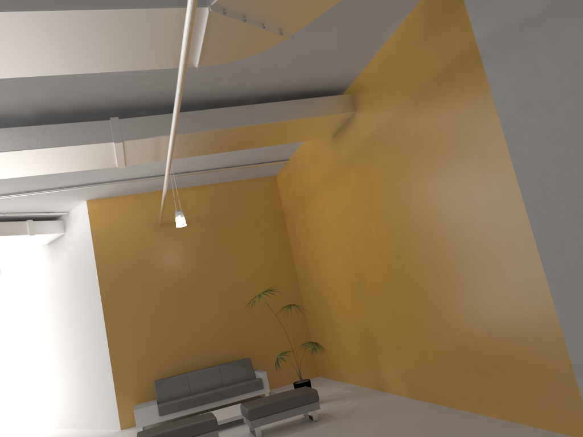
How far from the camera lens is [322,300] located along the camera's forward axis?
981cm

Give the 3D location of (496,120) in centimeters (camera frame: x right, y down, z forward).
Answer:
(190, -90, 468)

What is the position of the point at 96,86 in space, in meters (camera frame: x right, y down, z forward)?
(-2.24, -1.52, 5.79)

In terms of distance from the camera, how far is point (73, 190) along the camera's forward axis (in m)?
9.40

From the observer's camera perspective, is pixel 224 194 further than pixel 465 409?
Yes

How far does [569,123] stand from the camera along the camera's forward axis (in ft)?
13.9

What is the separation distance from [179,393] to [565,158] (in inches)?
306

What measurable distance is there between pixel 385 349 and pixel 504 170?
380 centimetres

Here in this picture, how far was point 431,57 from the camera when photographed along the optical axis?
5.43 m

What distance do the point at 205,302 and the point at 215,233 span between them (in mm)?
1477

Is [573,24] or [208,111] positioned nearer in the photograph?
[573,24]

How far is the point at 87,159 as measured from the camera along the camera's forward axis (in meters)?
6.62

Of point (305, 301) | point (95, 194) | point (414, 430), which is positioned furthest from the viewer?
point (305, 301)

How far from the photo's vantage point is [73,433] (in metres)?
10.3

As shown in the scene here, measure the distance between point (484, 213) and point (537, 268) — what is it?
2.56 ft

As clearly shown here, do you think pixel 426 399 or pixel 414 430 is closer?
pixel 414 430

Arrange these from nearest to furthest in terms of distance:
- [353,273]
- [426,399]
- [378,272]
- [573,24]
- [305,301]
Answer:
[573,24] → [426,399] → [378,272] → [353,273] → [305,301]

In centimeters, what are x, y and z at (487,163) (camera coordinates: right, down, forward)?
(189, -54, 487)

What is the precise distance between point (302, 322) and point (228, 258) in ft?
6.93

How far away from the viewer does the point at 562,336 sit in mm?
4324

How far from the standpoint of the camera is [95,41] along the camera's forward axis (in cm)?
426

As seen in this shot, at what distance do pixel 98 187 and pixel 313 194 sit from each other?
4.06 metres

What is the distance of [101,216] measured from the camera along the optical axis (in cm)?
1021
